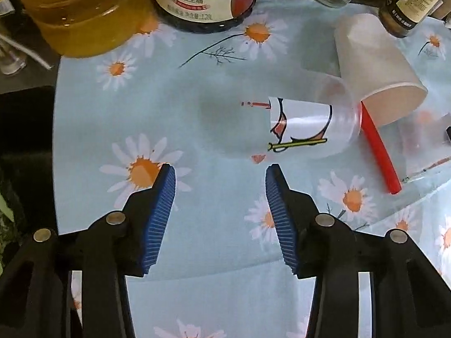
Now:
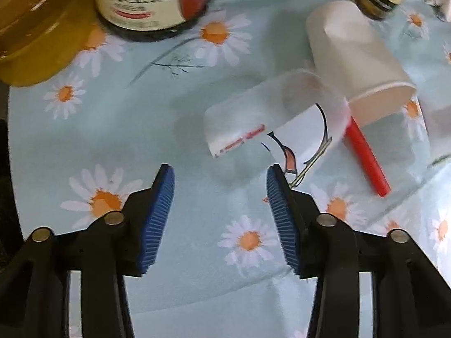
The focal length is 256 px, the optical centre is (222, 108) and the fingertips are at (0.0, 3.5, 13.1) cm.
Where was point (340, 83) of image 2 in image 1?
[359, 84]
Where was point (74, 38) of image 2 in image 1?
[131, 21]
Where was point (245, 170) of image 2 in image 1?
[273, 153]
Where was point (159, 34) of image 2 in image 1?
[210, 26]
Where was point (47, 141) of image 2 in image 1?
[94, 108]
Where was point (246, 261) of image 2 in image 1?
[269, 237]
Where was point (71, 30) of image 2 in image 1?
[129, 14]
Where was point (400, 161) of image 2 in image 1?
[412, 164]
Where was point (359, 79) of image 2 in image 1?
[375, 79]
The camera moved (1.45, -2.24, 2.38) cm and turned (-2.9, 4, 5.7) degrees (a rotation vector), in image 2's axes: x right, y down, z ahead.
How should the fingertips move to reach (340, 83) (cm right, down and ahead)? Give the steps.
In image 1: (359, 84)
Lens distortion: too large to triangulate
Depth ≈ 14.9 cm
Right of the camera ≈ 7.5 cm
Down from the camera ≈ -1.5 cm
Offset = (right, down, depth) - fingertips = (7.5, -1.5, 14.9) - (0.0, 3.5, 13.1) = (7.5, -5.0, 1.8) cm
Is that point where the fingertips would close? no
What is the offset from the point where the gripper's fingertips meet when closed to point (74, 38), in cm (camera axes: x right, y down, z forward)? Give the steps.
In image 1: (131, 21)
Lens distortion: too large to triangulate
Depth ≈ 16.7 cm
Right of the camera ≈ -11.3 cm
Down from the camera ≈ -5.3 cm
Offset = (right, down, depth) - fingertips = (-11.3, -5.3, 16.7) - (0.0, 3.5, 13.1) = (-11.3, -8.8, 3.6) cm
Is that point where the fingertips would close? no
